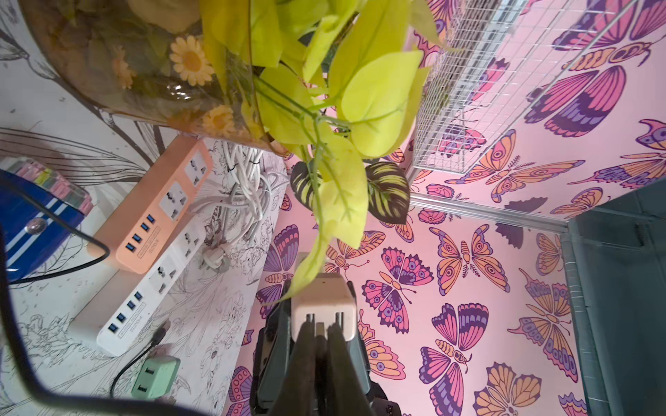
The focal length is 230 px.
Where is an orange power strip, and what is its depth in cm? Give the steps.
Location: (135, 233)
Opposite edges: (112, 263), (207, 149)
Size in pixels = √((207 - 112)² + (263 - 149)²) = 148 px
Real size ≈ 15.8 cm
Distance from the camera = focal length × real size / size in pixels = 230 × 15.8 / 148 = 24.6 cm
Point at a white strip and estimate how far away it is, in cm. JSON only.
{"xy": [63, 205], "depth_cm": 16.5}
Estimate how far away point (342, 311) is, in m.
0.148
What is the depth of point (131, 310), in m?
0.239
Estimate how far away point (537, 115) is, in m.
0.479
